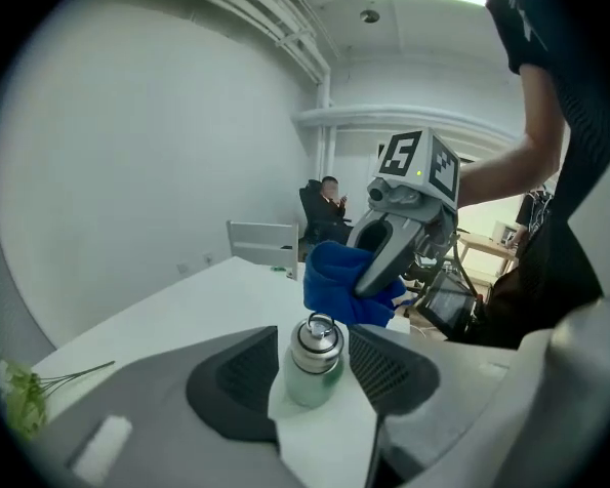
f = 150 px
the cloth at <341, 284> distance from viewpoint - 15.9 centimeters
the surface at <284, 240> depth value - 73.1 centimeters
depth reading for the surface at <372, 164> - 217.5 centimeters
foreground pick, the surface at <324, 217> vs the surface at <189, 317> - the surface at <189, 317>
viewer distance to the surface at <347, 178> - 242.0 centimeters
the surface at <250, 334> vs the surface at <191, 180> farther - the surface at <191, 180>
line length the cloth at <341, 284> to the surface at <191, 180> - 145.7 centimeters
